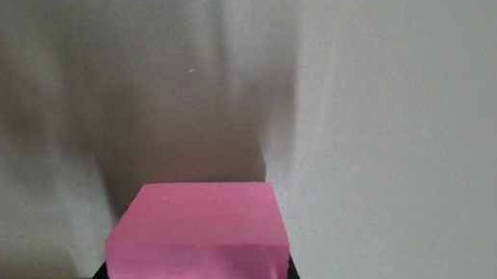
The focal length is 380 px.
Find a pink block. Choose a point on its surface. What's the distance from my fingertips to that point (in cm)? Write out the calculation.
Where the fingertips would meet: at (202, 272), depth ~ 16.4 cm
Pink block: at (198, 251), depth ~ 11.3 cm
Ahead = object depth - fingertip depth = 11.3 - 16.4 = -5.1 cm
Right of the fingertips ~ 0.2 cm
Down from the fingertips ~ -2.6 cm
Total distance = sqrt(ahead**2 + right**2 + down**2) = sqrt((-5.1)**2 + 0.2**2 + (-2.6)**2) = 5.7 cm
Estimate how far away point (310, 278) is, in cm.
20.3
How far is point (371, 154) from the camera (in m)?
0.181
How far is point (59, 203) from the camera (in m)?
0.171
